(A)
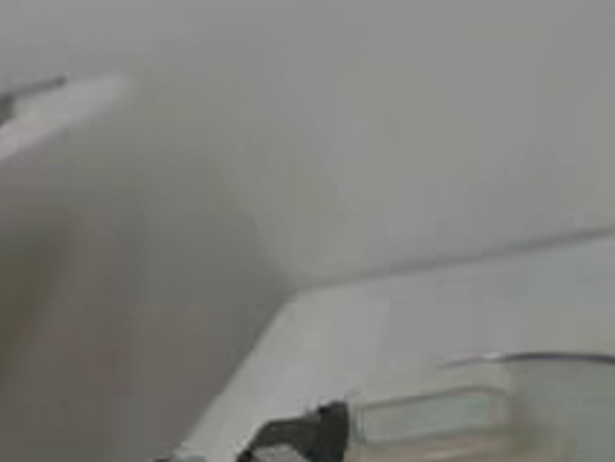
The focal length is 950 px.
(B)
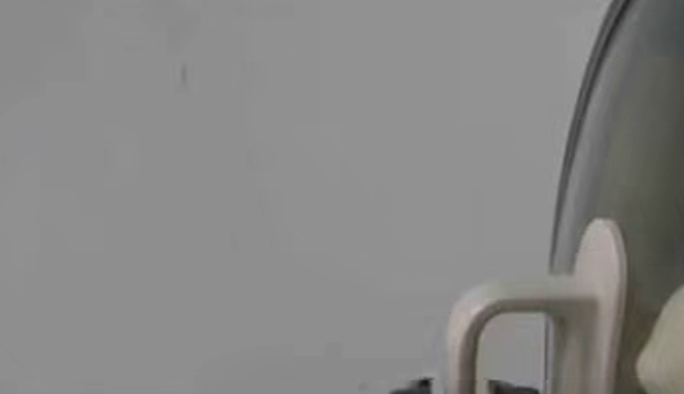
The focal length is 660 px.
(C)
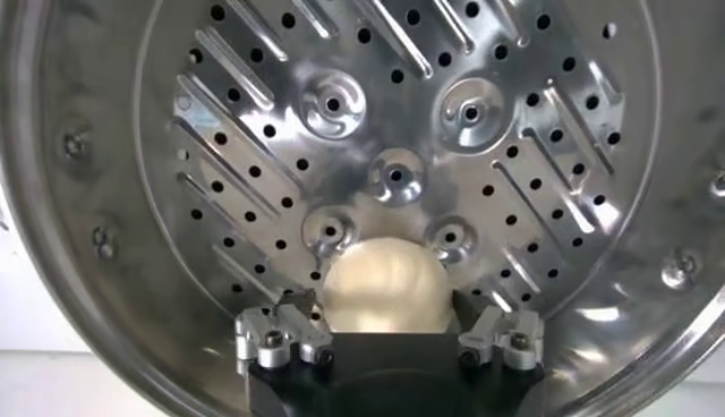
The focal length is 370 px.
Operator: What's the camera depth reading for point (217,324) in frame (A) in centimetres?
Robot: 85.6 centimetres
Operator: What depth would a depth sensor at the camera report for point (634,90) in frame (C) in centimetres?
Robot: 18.9 centimetres
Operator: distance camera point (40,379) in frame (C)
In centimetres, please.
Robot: 42.2 centimetres
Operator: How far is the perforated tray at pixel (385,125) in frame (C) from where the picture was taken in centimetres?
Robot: 19.7 centimetres
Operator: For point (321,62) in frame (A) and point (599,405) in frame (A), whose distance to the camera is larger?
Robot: Point (321,62) in frame (A)
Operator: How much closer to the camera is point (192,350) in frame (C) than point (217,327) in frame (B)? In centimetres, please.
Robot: 28.8 centimetres
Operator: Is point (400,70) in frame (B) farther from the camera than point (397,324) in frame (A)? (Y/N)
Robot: N
